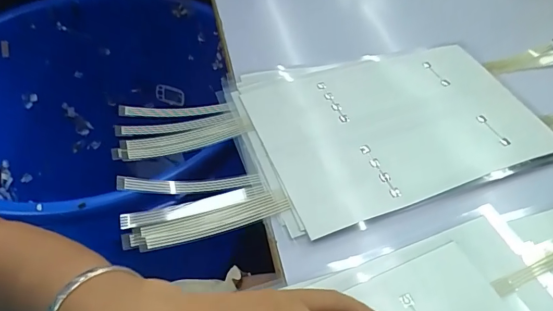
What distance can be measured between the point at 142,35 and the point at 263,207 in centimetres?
67.2

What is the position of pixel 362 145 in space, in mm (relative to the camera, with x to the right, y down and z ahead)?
(74, -8, 344)

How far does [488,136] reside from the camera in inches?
14.01

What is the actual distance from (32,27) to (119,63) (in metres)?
0.163

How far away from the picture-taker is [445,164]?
0.332 meters

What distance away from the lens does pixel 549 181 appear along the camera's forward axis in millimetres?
336

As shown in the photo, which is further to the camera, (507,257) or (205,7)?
(205,7)

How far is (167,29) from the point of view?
0.832m

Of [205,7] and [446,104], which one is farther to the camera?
[205,7]

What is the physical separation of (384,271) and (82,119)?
0.863m

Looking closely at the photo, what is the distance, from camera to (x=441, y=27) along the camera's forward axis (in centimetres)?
105.3

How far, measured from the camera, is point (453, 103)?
1.263ft

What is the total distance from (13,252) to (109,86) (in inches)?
27.87

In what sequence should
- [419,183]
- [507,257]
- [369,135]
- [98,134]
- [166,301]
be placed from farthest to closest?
[98,134] > [369,135] > [419,183] > [507,257] > [166,301]

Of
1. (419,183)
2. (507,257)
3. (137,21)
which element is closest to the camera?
(507,257)

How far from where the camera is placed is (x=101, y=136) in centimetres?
98.5

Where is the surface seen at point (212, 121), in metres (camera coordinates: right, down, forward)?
(-0.058, -0.031, 0.373)

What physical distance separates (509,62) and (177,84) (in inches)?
26.95

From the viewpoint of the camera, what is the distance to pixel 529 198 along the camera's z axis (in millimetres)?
329

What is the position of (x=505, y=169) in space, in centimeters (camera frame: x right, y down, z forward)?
(19.3, 1.2, 32.8)

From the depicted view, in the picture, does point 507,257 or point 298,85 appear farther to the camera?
point 298,85

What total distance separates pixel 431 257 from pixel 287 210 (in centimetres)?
11.1

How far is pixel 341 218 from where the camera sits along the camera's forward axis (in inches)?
11.63
